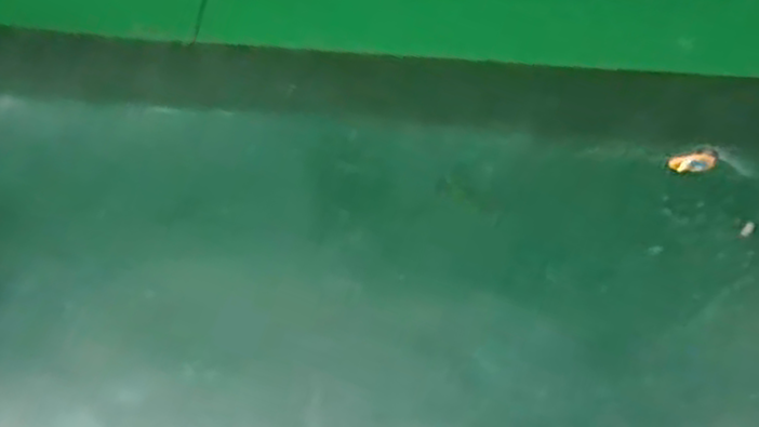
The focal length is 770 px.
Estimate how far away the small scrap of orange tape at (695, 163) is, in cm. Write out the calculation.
Edge pixels: (667, 166), (718, 159)
Physical size ≈ 2.4 cm
Size in the image = √((718 − 667)² + (166 − 159)²) = 51 px
Depth = focal length × physical size ÷ size in the image = 770 × 2.4 ÷ 51 = 36.2 cm
